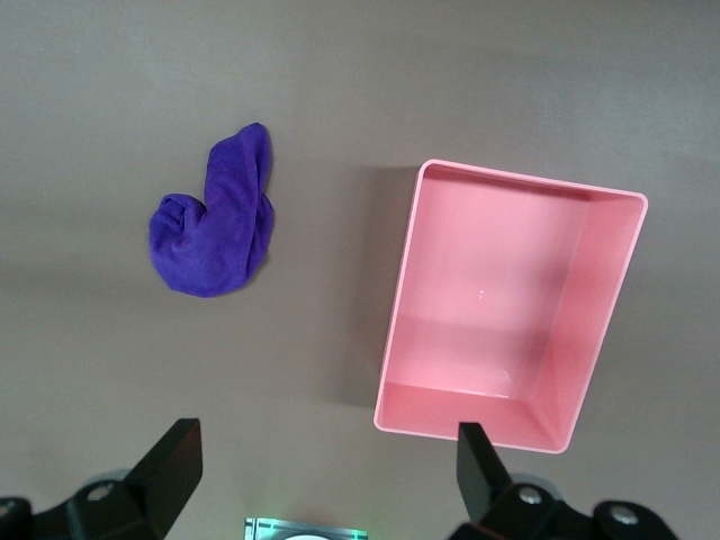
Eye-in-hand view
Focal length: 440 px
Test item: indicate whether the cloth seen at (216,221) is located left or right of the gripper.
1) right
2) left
2

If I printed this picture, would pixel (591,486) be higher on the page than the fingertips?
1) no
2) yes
1

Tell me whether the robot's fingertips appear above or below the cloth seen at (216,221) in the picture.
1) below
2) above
1

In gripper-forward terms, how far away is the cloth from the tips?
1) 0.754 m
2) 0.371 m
2

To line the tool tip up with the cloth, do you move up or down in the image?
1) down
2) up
2

